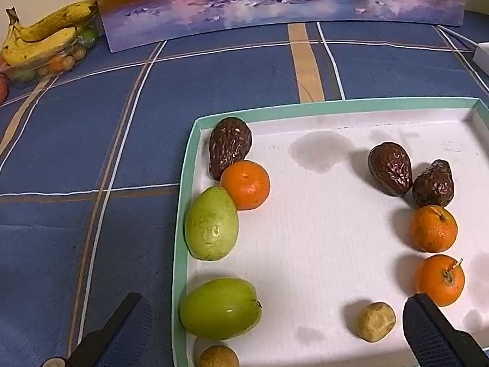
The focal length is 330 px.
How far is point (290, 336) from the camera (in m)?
0.209
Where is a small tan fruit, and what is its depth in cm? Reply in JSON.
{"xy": [218, 362], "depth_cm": 18.4}
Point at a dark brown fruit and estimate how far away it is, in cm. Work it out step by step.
Position in the image: (387, 159)
Endpoints: (375, 146), (409, 189)
Size in pixels = sqrt((409 - 375)**2 + (189 - 146)**2) = 55 px
Real size ~ 4.4 cm
Depth = focal length * real size / size in pixels = 330 * 4.4 / 55 = 26.4 cm
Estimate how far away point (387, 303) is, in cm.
21.5
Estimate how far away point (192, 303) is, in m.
0.193
